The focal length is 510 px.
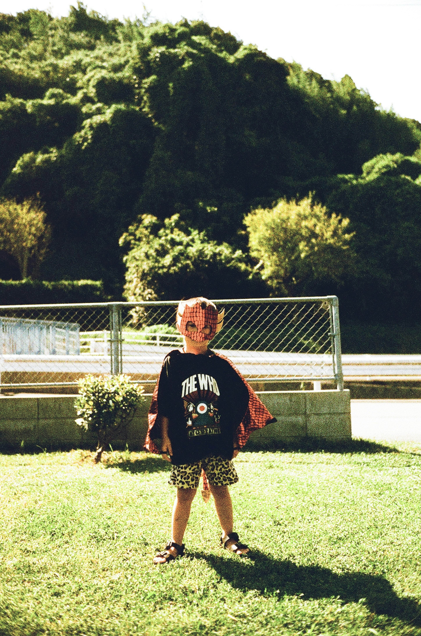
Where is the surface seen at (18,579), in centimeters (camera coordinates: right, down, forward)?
(-98, 133, 260)

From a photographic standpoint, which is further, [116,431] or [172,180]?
[172,180]

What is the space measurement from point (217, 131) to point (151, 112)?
14.9 ft

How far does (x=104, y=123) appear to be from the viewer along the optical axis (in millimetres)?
30922

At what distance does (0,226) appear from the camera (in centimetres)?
2747

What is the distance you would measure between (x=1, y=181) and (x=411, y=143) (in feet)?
96.2

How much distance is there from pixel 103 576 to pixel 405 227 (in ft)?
87.4

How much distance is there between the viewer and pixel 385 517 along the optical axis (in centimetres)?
337

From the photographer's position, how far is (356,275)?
23859mm

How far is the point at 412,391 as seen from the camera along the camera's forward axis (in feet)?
36.0

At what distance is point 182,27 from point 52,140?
11380 millimetres

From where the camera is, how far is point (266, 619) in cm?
222

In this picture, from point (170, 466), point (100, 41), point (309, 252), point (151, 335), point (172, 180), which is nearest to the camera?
point (170, 466)

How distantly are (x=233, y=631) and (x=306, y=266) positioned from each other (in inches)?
777

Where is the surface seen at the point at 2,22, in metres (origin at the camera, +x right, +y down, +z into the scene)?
(-19.49, -27.64, 47.66)

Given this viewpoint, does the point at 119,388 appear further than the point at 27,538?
Yes

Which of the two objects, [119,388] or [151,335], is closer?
[119,388]

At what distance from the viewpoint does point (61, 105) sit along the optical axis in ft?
113

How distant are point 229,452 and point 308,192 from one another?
1113 inches

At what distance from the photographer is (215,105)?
3039 centimetres

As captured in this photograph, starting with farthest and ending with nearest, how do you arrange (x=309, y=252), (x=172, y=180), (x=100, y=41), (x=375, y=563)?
(x=100, y=41)
(x=172, y=180)
(x=309, y=252)
(x=375, y=563)

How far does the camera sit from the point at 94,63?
3506 cm

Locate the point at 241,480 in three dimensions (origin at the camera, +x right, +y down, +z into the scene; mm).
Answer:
(263, 1378, 4336)
